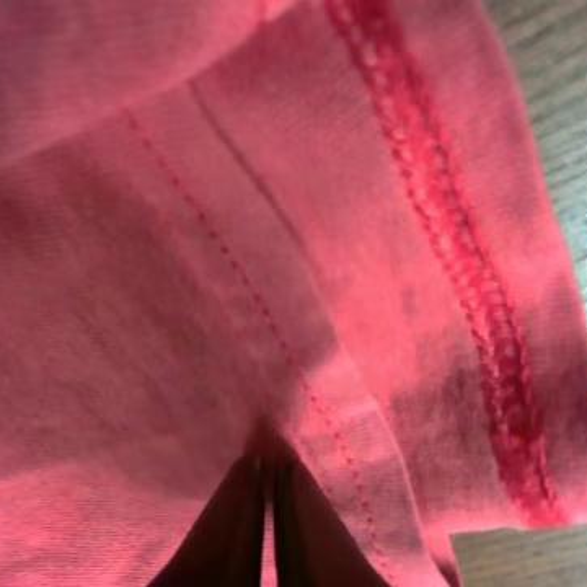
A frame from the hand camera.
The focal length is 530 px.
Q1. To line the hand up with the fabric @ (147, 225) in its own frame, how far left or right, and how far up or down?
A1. left by 0.7 inches; up by 1.8 inches

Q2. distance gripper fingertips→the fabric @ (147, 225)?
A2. 2.0 inches

